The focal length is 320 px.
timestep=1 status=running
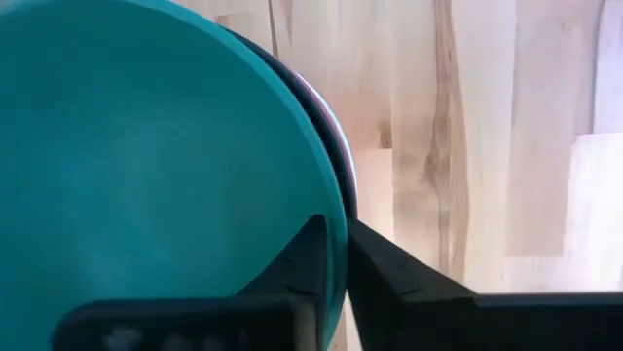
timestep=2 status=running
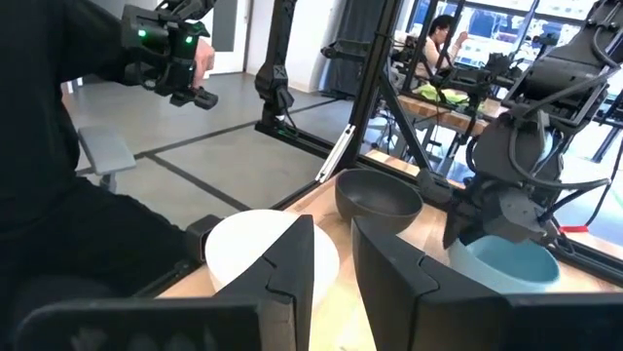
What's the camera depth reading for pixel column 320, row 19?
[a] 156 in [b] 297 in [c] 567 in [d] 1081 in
[a] 156 in

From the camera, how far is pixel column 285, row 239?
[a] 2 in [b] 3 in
[b] 3 in

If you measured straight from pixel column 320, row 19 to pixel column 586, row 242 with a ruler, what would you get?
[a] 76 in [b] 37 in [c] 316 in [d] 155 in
[d] 155 in

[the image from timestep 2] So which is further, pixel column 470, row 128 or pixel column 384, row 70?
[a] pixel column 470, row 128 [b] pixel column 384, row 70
[a] pixel column 470, row 128

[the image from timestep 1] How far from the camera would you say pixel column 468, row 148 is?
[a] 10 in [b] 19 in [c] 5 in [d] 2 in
[a] 10 in

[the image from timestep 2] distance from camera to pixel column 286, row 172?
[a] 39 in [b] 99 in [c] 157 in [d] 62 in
[b] 99 in

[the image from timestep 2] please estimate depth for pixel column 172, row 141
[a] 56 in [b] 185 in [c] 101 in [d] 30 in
[c] 101 in

